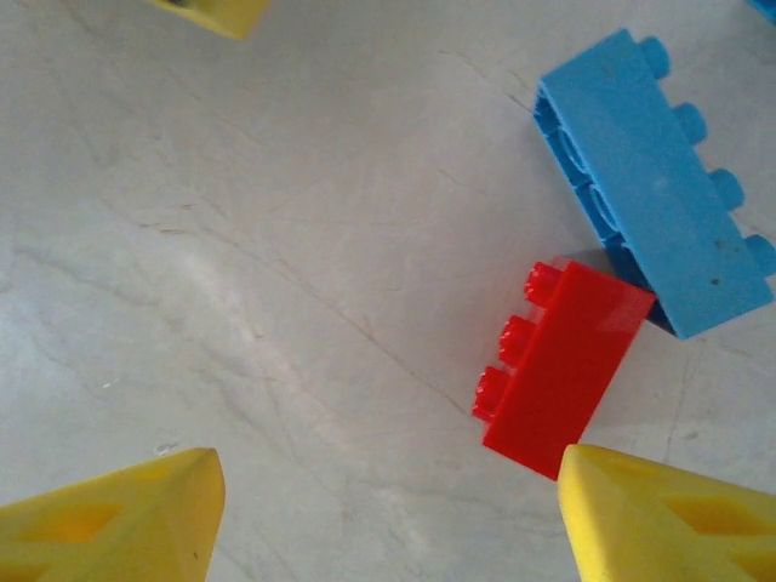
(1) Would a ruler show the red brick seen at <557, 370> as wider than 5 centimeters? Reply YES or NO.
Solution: NO.
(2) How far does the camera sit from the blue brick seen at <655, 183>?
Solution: Approx. 10 centimeters.
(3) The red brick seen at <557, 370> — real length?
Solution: Approx. 5 centimeters.
